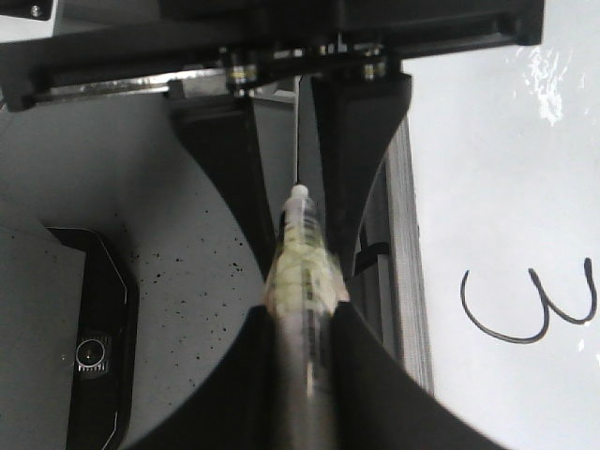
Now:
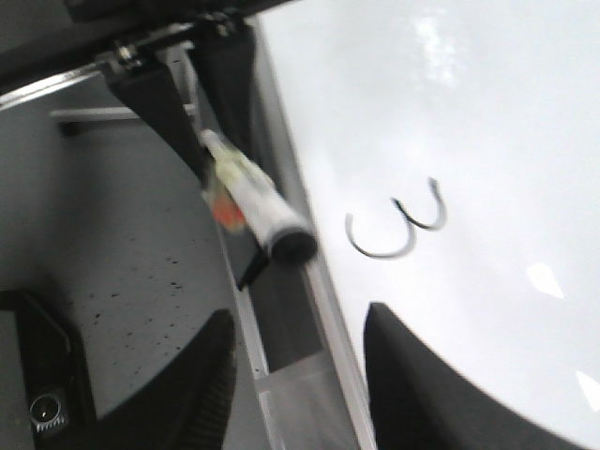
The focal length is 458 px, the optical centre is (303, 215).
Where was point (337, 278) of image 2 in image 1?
[436, 341]
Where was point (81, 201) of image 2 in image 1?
[170, 161]
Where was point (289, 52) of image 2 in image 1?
[439, 68]
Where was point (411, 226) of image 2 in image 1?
[548, 311]
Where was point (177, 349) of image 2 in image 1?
[223, 330]
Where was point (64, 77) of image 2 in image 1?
moved
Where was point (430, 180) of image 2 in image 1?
[588, 262]
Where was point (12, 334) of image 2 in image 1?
[79, 275]
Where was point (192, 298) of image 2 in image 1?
[249, 284]
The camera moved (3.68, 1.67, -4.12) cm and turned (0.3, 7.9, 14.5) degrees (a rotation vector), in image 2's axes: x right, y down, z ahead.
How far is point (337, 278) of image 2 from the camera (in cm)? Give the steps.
In image 1: (436, 341)
Lens distortion: small
Without the rotation = (436, 341) rotated by (-0.3, -7.9, -14.5) degrees = (397, 311)
Parallax in x = 397 - 337 = 60 px
Pixels from centre = 397 - 303 = 94 px
Depth = (focal length * move right - pixels from centre * move ahead) / parallax = (458 * 3.68 - 94 * (-4.12)) / 60 = (1685.44 - (-387.28)) / 60 = 2072.72 / 60 = 34.5 cm
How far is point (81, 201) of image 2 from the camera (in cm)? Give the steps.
In image 1: (170, 161)
Lens distortion: small
Without the rotation = (170, 161) rotated by (-0.3, -7.9, -14.5) degrees = (89, 206)
Parallax in x = 89 - 81 = 8 px, too small to triangulate
Depth ≈ 120.6 cm
